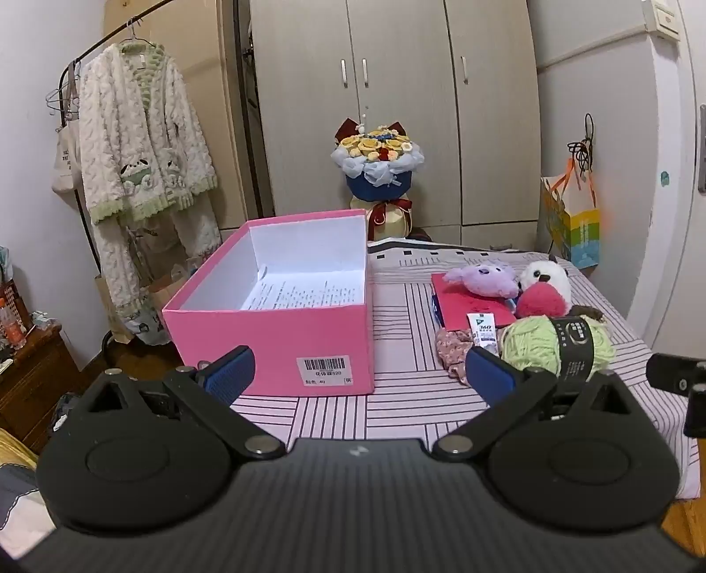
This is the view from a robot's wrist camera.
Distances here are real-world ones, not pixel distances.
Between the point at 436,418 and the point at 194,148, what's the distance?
About 120.9 centimeters, straight-line.
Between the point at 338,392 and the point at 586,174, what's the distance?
About 91.6 centimeters, straight-line.
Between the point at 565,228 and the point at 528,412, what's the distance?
About 92.1 centimeters, straight-line.
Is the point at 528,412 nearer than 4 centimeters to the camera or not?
no
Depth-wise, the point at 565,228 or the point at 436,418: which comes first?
Pretty sure it's the point at 436,418.
